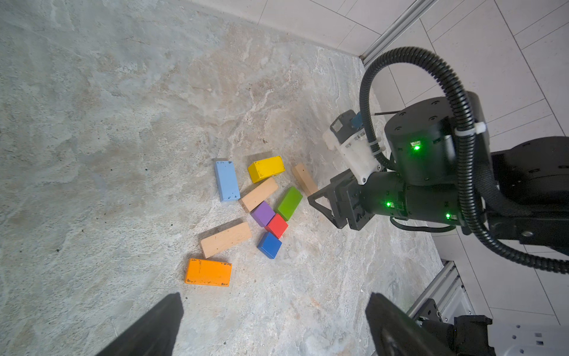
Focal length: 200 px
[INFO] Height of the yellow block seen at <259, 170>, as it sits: 2.8 cm
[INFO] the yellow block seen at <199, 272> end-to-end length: 5.7 cm
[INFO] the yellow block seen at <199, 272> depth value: 26.3 cm
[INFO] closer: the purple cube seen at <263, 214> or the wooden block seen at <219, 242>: the wooden block
